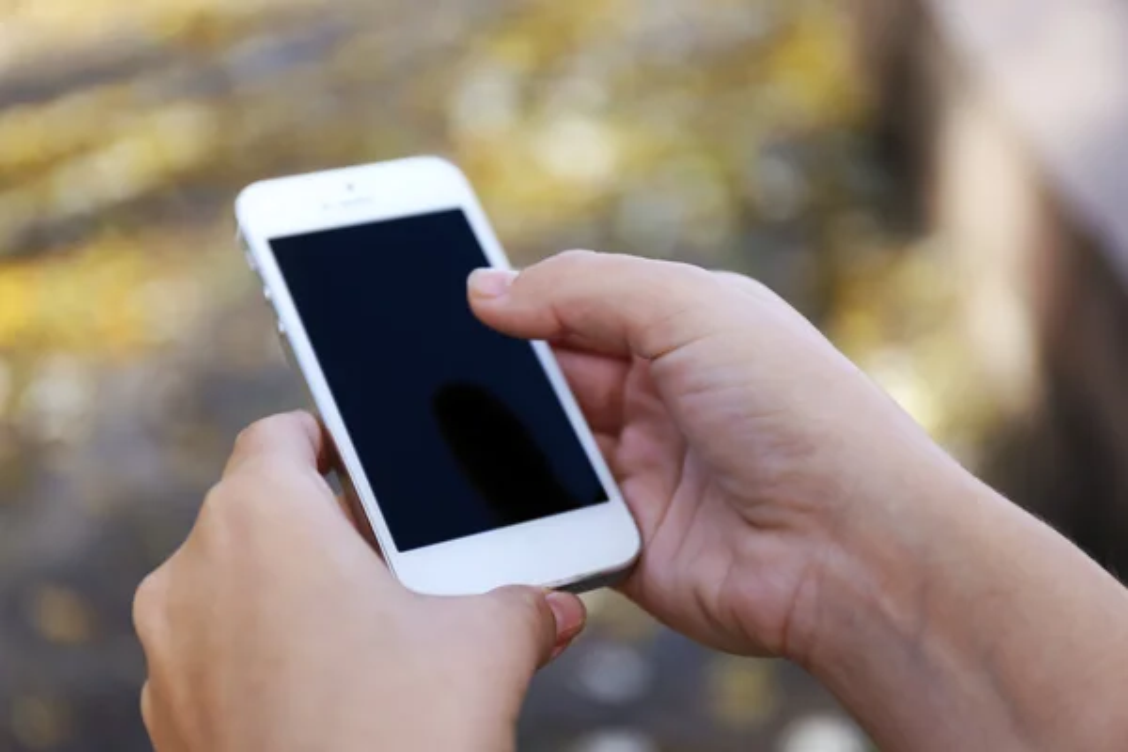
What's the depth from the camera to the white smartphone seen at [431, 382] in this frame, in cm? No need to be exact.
~49 cm
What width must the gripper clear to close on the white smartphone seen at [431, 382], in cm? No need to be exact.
~6 cm
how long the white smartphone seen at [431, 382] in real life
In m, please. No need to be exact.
~0.12 m
